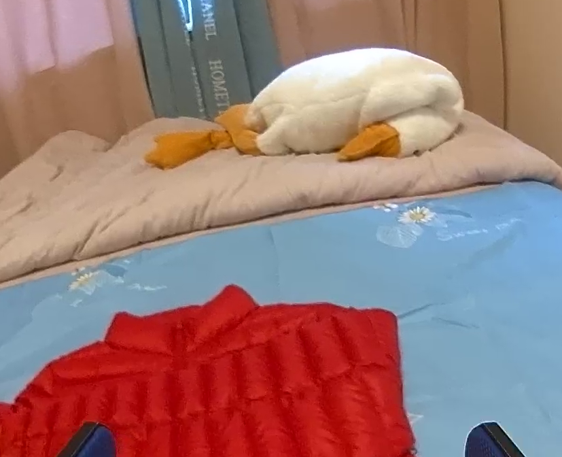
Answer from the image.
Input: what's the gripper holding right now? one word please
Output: nothing
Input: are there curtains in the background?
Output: yes, there are curtains hanging at the back.
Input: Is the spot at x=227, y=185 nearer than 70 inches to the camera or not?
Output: yes
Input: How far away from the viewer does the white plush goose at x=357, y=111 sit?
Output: Looks like 32 inches.
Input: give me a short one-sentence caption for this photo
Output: a red puffer jacket lies on a bed with a white and orange plush toy behind it.
